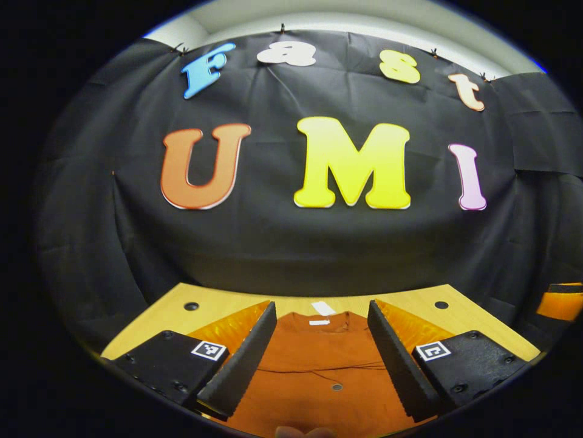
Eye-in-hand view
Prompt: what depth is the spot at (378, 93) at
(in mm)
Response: I'd estimate 449 mm.

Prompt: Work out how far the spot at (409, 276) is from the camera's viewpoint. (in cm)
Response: I'd estimate 51.9 cm.

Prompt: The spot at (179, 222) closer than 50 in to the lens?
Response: Yes.

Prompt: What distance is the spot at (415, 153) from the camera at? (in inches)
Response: Looks like 18.1 in.

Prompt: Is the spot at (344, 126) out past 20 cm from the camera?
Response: Yes.

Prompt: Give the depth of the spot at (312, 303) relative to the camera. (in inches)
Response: 23.2 in from the camera.

